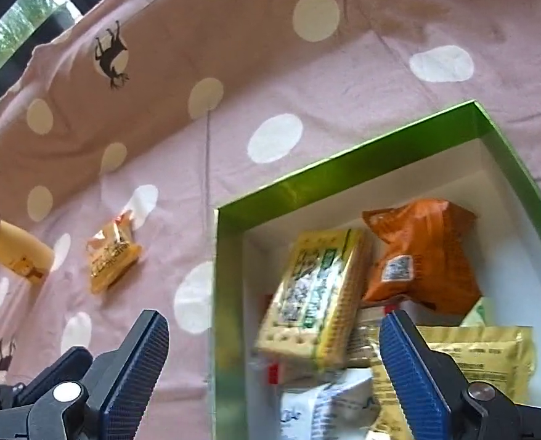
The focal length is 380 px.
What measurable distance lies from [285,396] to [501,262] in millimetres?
167

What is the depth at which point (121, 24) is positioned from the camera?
1.669 feet

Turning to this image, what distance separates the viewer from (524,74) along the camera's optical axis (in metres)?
0.289

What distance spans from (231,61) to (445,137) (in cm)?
36.5

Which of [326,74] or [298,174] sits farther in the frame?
[326,74]

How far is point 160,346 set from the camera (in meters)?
0.108

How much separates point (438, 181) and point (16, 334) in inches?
23.76

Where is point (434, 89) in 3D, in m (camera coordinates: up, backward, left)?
(0.124, -0.325, -0.157)

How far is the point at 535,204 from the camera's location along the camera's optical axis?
16.8 cm

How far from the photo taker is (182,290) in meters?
0.356

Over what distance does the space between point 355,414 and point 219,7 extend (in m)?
0.516

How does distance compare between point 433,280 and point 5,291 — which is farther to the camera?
point 5,291

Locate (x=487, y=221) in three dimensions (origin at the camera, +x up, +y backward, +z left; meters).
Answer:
(-0.001, -0.238, -0.153)

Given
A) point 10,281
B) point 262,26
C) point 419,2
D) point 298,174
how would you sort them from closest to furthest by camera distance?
1. point 298,174
2. point 419,2
3. point 262,26
4. point 10,281

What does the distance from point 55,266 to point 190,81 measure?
0.356m

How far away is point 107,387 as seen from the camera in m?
0.078

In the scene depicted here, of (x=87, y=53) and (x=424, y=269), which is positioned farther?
(x=87, y=53)

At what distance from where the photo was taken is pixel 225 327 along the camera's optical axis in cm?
23.0

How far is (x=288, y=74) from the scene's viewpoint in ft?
1.495

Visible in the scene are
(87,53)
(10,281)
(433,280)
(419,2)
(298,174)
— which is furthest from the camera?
(10,281)

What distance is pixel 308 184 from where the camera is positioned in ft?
0.864

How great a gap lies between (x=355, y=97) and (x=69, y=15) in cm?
118.1

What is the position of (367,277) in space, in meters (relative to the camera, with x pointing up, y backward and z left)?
(-0.039, -0.251, -0.066)
